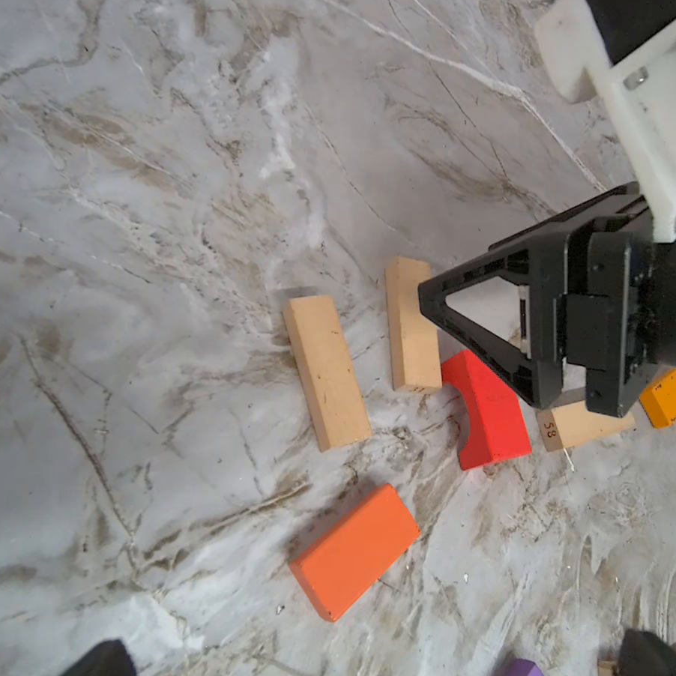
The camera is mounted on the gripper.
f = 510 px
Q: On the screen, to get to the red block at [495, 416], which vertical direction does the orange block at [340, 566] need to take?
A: up
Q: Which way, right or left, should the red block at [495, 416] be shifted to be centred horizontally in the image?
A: left
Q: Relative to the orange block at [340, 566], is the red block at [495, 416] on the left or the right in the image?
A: right
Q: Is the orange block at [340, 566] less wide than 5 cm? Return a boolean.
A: true
